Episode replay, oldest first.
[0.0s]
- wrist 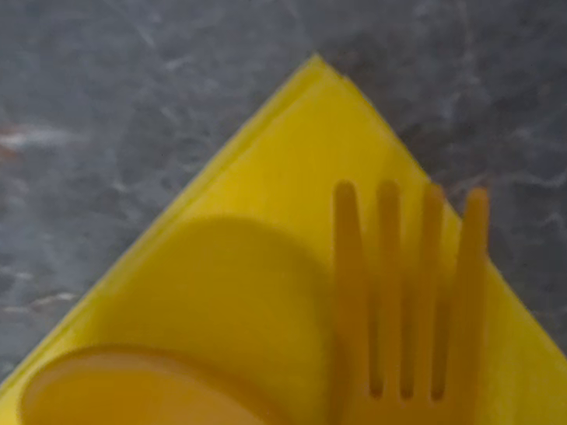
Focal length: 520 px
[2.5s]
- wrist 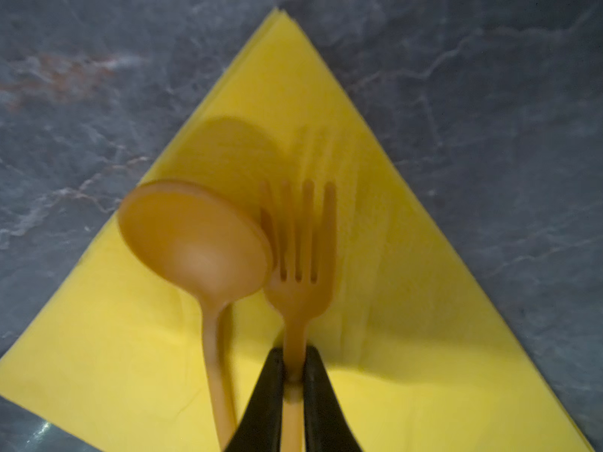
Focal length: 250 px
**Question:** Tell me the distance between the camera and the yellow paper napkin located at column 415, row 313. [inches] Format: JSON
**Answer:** {"value_in": 3.3}

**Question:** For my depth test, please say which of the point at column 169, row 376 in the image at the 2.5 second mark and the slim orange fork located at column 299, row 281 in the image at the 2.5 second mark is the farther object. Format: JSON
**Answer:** {"value": "point at column 169, row 376 in the image at the 2.5 second mark"}

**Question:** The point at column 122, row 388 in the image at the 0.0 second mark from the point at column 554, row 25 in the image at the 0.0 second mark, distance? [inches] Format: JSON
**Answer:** {"value_in": 2.9}

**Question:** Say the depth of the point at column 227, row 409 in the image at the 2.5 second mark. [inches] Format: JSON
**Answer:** {"value_in": 4.2}

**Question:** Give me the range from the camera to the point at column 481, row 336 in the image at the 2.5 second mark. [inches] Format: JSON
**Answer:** {"value_in": 3.4}

